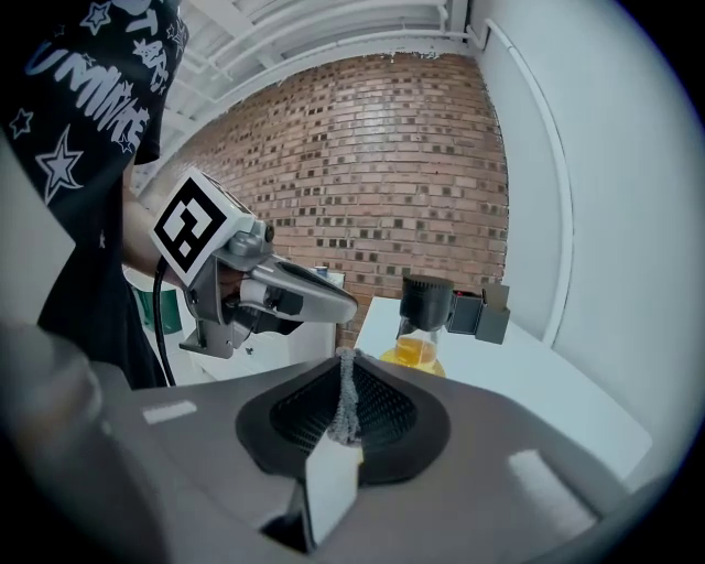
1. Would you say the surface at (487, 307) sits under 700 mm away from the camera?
yes
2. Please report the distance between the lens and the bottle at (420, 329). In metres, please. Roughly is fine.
0.09 m, roughly.
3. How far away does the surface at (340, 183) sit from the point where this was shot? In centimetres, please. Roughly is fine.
About 81 cm from the camera.
